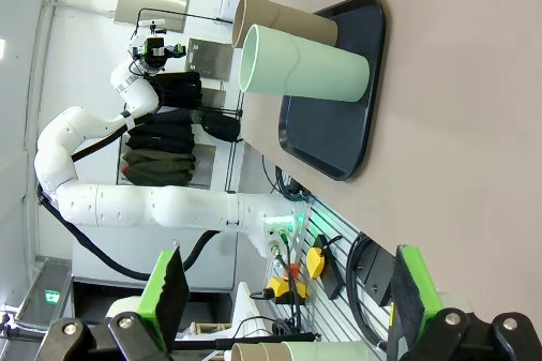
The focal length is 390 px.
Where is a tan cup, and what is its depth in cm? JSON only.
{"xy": [254, 10], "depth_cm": 54.7}
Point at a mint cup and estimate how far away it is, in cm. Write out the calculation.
Pixel: (283, 63)
Endpoints: (302, 96), (307, 39)
Apparent span = √((307 - 302)² + (96 - 39)²) = 57 px
Physical span ≈ 7.2 cm
Distance = focal length · physical span / apparent span = 390 · 7.2 / 57 = 49.3 cm
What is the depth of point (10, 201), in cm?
315.0
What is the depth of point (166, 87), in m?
4.099
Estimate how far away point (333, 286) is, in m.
0.801
